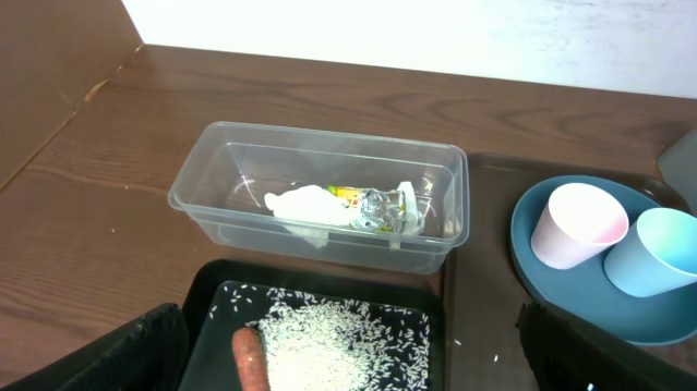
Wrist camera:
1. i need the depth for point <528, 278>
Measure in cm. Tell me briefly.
It's 38.7 cm away.
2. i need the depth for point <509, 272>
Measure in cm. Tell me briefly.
It's 41.6 cm away.
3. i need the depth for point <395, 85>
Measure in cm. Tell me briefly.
It's 62.9 cm away.
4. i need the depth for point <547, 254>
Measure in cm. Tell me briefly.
It's 39.4 cm away.
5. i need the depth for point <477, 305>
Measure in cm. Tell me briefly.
It's 39.5 cm away.
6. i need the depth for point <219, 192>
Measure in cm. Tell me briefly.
It's 47.0 cm away.
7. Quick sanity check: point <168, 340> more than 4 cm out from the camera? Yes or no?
yes
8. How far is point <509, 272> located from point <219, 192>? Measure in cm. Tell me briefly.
37.8 cm
